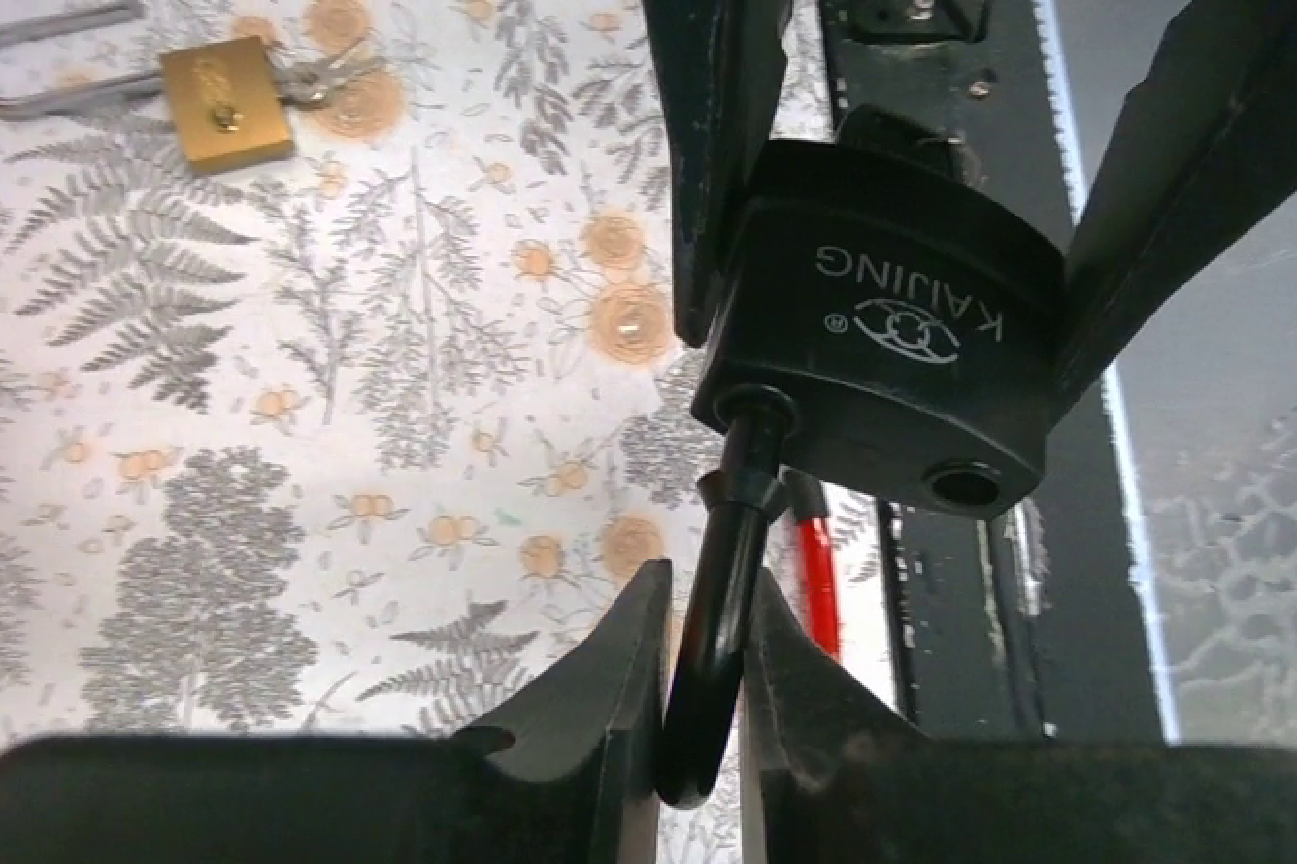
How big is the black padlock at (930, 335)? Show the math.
Real size: about 5.4 cm
Edge pixels: (718, 289), (1050, 362)
Size in the image = sqrt((1050 - 718)^2 + (362 - 289)^2) = 340 px
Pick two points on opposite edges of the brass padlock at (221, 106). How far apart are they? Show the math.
Real size: about 4.6 cm
Edge pixels: (174, 120), (276, 91)
Size in the image = sqrt((276 - 174)^2 + (120 - 91)^2) = 106 px
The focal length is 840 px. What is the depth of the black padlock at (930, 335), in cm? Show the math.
Depth = focal length * real size / size in the image = 840 * 5.4 / 340 = 13.3 cm
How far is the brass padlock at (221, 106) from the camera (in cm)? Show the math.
Depth = focal length * real size / size in the image = 840 * 4.6 / 106 = 36.5 cm
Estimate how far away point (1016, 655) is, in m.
0.389
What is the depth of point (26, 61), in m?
0.376
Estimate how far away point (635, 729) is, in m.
0.081
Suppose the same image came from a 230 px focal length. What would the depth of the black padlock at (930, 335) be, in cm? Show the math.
Depth = focal length * real size / size in the image = 230 * 5.4 / 340 = 3.7 cm
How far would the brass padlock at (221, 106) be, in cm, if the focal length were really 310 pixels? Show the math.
Depth = focal length * real size / size in the image = 310 * 4.6 / 106 = 13.5 cm
